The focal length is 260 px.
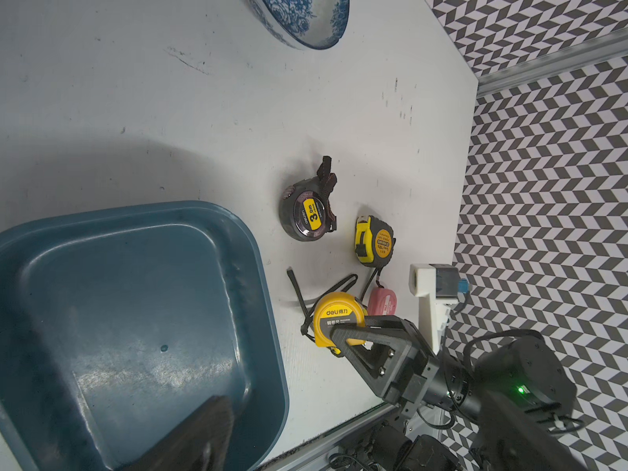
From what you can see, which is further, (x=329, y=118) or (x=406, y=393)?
(x=329, y=118)

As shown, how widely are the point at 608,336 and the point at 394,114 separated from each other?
603 mm

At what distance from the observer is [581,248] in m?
0.519

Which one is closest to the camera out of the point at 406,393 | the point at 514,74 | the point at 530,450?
the point at 530,450

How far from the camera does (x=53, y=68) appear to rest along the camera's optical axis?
0.707 ft

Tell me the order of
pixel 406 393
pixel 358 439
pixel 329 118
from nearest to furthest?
pixel 406 393, pixel 329 118, pixel 358 439

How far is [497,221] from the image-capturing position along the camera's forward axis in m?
0.650

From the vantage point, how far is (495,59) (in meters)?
0.622

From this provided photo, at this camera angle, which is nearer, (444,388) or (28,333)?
(28,333)

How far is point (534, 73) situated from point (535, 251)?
39.6 cm

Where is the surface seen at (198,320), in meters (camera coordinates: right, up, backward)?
(-0.120, -0.084, -0.285)

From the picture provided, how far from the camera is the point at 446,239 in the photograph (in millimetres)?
659

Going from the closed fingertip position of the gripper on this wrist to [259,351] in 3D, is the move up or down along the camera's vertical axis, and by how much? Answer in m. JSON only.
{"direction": "down", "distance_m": 0.064}

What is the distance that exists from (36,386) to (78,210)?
12.0 centimetres

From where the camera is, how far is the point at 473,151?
0.702 m

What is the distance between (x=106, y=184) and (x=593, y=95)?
2.787 ft

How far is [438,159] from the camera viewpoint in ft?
1.958

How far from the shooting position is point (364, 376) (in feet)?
0.867

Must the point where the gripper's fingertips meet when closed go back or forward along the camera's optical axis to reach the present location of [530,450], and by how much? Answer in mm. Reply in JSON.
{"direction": "back", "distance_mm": 34}

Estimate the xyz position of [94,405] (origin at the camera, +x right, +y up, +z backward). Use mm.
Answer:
(-185, -135, -235)

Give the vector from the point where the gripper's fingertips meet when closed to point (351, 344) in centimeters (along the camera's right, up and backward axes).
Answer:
(3.2, -5.5, -18.2)

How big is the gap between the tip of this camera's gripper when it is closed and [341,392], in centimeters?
41.4

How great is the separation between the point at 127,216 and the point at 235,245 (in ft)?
0.278

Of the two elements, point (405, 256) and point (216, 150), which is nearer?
point (216, 150)

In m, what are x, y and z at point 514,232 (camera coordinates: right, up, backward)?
(0.504, 0.008, -0.620)

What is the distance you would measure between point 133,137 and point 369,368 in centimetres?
29.9

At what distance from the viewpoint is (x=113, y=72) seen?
236 mm
